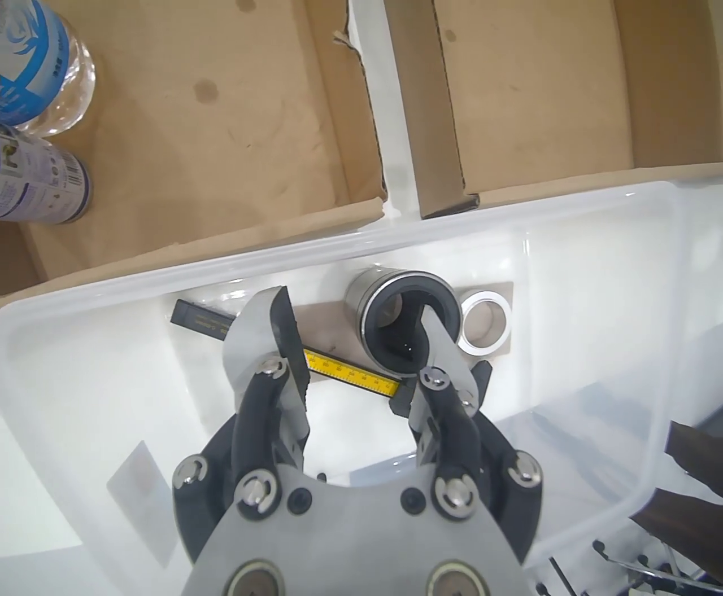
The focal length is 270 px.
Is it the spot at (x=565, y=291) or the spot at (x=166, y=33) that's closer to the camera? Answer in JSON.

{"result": "spot at (x=166, y=33)"}

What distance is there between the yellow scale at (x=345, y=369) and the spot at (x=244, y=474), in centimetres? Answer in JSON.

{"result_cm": 12.9}

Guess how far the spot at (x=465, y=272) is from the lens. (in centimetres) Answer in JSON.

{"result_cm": 20.4}

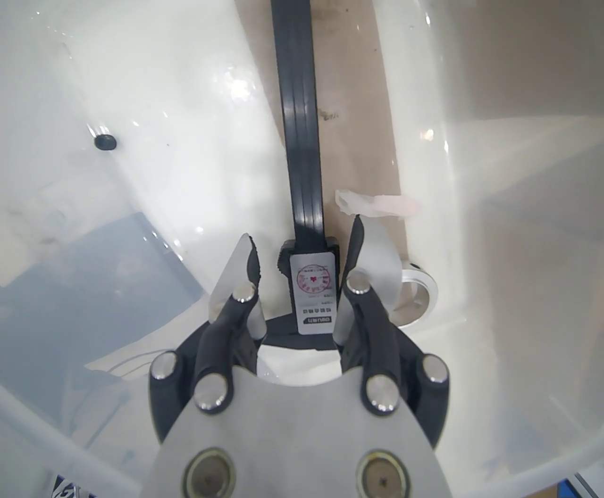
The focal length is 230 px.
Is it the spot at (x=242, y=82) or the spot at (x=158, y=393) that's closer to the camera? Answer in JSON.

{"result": "spot at (x=158, y=393)"}

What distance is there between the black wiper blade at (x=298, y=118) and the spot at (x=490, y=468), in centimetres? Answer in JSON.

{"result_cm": 52.5}

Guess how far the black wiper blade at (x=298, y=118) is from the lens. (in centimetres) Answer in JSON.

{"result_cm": 9.8}

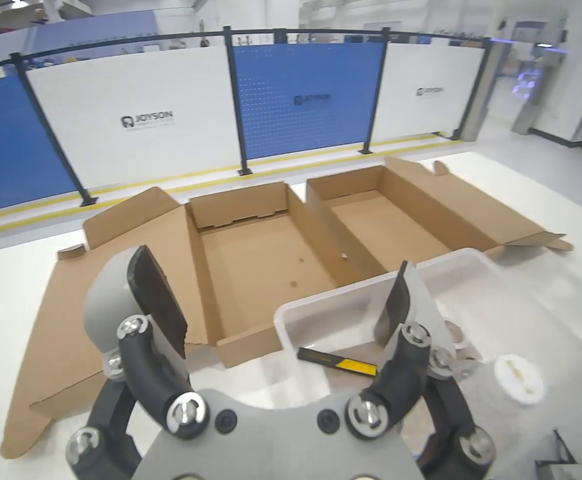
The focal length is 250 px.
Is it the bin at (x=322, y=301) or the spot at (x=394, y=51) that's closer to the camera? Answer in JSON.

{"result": "bin at (x=322, y=301)"}

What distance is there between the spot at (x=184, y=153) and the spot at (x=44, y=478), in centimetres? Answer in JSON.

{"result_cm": 245.0}

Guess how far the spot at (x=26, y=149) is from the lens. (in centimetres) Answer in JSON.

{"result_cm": 170.6}

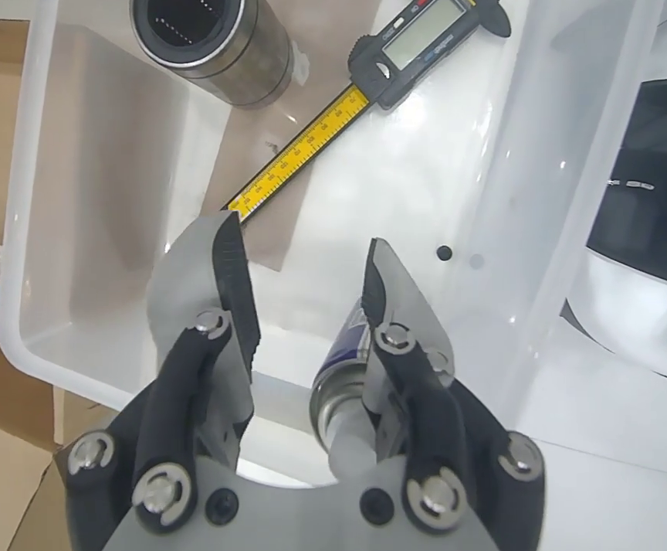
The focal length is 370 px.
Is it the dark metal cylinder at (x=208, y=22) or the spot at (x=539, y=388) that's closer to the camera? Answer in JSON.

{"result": "dark metal cylinder at (x=208, y=22)"}

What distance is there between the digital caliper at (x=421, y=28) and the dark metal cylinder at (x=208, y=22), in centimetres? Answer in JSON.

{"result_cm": 10.1}

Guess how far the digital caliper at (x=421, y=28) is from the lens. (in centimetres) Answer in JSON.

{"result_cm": 17.0}

